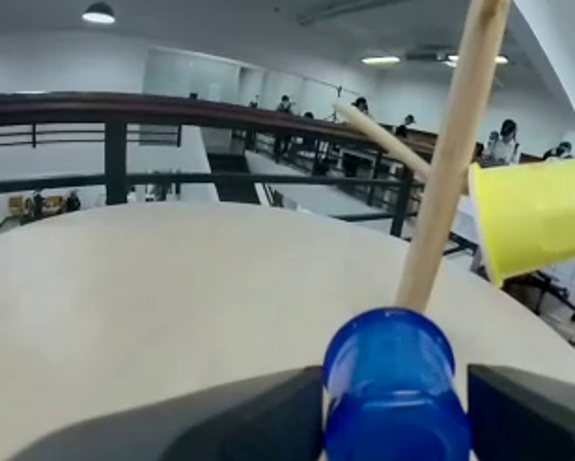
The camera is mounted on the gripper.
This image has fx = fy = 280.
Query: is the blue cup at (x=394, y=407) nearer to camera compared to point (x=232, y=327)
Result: Yes.
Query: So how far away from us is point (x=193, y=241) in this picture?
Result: 0.534 m.
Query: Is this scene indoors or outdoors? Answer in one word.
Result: Indoors
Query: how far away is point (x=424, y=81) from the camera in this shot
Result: 5.059 m.
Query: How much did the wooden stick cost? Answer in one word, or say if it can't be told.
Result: Unknown
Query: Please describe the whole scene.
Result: In the foreground, a gripper is at a pale tabletop with a blue cup between its dark fingers, and a yellow cup and wooden sticks are nearby. Behind the table is a dark railing, and beyond it is a large room with white walls, ceiling lights and several people in the distance.
